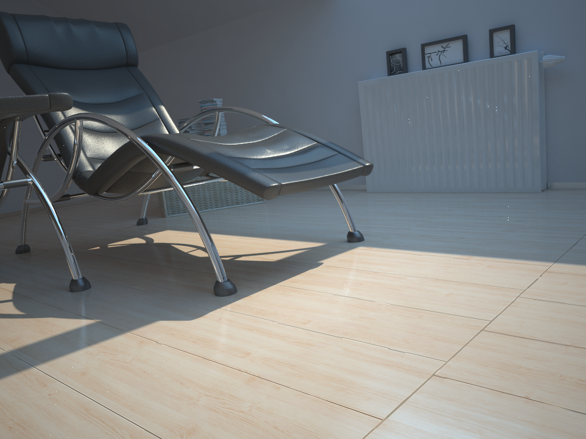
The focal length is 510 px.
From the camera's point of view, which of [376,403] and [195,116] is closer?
[376,403]

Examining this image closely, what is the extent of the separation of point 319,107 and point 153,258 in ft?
7.16

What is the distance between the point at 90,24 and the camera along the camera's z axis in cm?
283

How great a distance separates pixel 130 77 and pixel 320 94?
1.58 metres

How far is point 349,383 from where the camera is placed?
101 centimetres

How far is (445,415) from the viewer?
2.84ft

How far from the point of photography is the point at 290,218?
301 cm

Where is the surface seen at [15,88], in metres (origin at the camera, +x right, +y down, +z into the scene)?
(-2.60, -1.22, 4.75)

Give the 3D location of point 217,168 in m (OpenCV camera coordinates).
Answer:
(-0.25, -0.17, 1.67)

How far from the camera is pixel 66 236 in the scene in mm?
1939

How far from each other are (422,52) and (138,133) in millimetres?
1888

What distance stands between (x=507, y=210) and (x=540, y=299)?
130cm

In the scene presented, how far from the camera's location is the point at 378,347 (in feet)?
3.79

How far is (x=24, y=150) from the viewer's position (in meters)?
4.83

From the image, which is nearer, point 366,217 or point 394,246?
point 394,246

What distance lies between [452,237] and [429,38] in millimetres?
1769

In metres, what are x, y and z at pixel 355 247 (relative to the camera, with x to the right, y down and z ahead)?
(0.26, 0.12, 2.11)

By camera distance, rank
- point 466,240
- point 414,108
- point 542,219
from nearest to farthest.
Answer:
1. point 466,240
2. point 542,219
3. point 414,108

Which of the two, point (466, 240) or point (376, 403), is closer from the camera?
point (376, 403)

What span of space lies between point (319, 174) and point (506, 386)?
102cm

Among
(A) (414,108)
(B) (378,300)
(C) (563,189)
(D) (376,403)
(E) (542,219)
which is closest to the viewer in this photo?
(D) (376,403)

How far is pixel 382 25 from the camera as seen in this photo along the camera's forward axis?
11.6 feet

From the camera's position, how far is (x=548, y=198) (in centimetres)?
274
